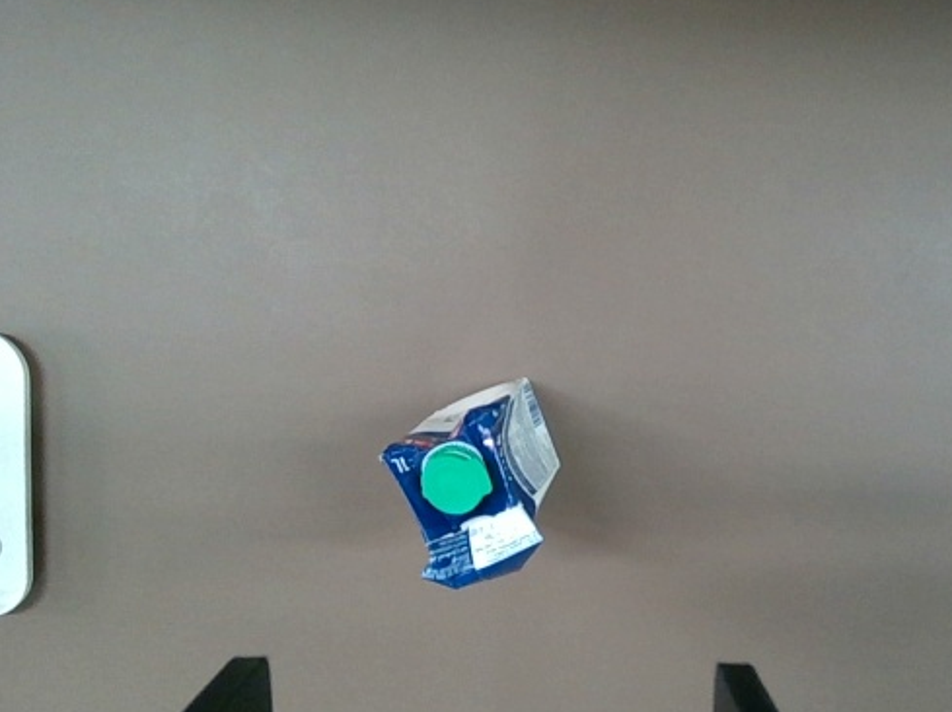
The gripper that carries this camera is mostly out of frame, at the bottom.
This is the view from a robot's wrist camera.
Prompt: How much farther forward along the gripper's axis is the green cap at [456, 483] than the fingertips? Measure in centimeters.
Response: approx. 19.1 cm

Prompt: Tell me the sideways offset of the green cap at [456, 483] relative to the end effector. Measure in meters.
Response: left 0.031 m

